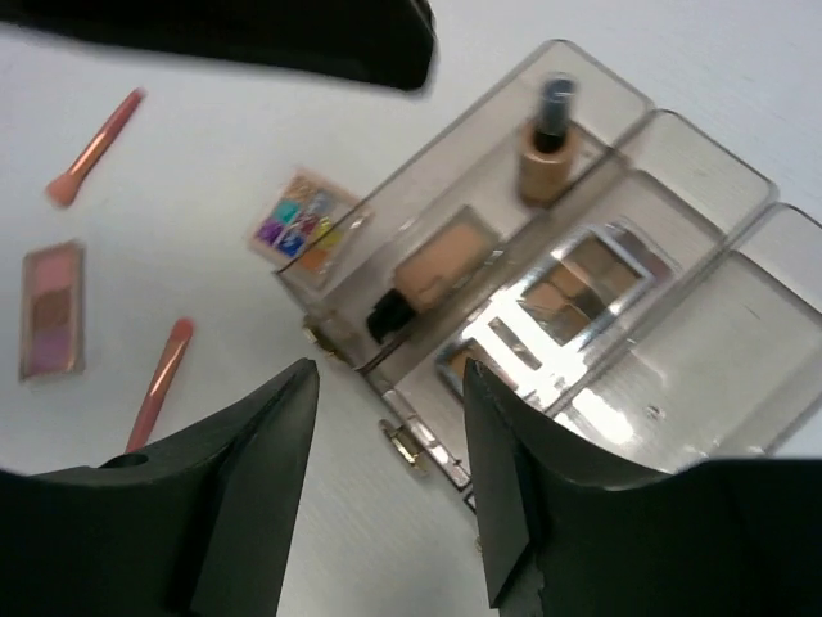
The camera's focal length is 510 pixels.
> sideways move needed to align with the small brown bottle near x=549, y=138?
Right: 82 mm
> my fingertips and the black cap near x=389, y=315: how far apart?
163 mm
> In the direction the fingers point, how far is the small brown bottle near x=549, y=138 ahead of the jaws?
171 mm
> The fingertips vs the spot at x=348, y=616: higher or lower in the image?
Higher
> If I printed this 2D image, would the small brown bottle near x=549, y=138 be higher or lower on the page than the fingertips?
Higher
